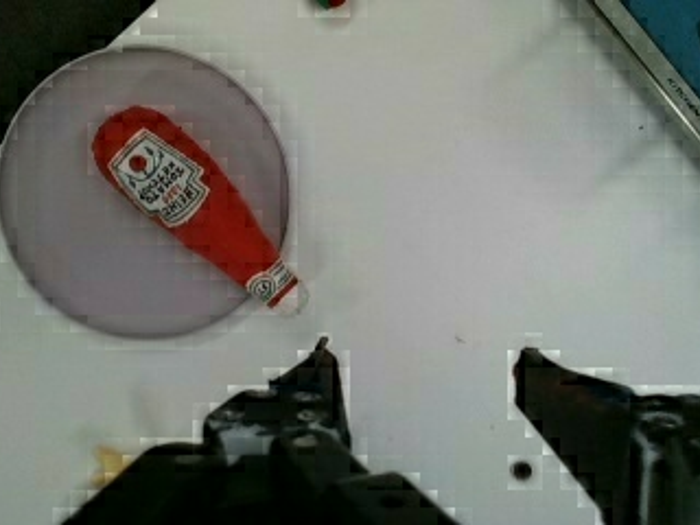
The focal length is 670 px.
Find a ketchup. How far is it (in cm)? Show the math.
Position in the image: (191, 202)
Edge pixels: (110, 120), (300, 310)
Apparent size = √((300 − 110)² + (310 − 120)²) = 269 px
Real size ≈ 21.6 cm
Depth = focal length × real size / apparent size = 670 × 21.6 / 269 = 53.8 cm
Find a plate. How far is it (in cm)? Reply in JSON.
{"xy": [64, 239], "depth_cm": 55.9}
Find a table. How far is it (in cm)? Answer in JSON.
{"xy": [482, 219], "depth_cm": 58.2}
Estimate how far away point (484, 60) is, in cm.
57.1
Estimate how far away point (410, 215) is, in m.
0.58
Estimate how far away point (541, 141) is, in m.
0.58
